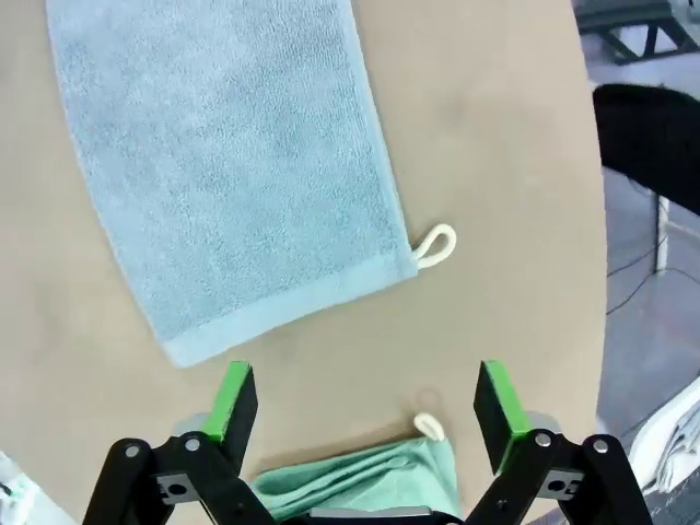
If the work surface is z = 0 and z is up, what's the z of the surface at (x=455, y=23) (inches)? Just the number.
0.0

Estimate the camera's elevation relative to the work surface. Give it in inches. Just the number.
8.9

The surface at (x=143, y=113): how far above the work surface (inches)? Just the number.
0.0

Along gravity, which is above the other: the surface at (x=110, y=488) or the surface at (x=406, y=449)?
surface at (x=110, y=488)

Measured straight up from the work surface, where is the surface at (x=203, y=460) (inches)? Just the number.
6.2

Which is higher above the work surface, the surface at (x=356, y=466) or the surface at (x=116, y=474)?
surface at (x=116, y=474)

